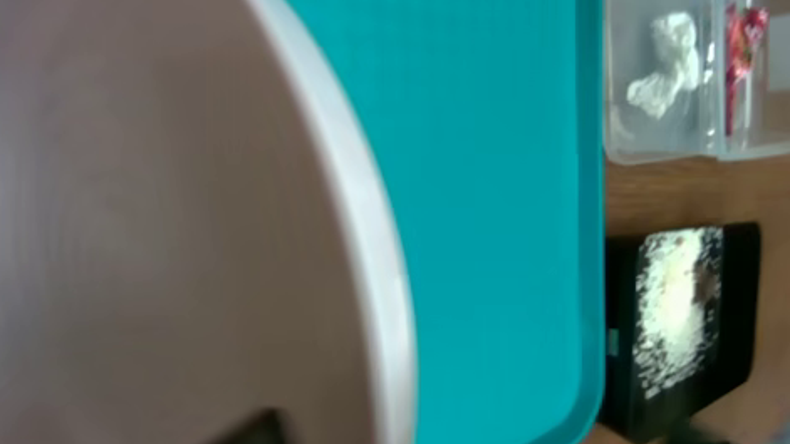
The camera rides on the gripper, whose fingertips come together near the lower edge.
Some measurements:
- required fingertip move to reach the teal tray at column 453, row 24 (mm): left by 14, up by 46 and forward by 292
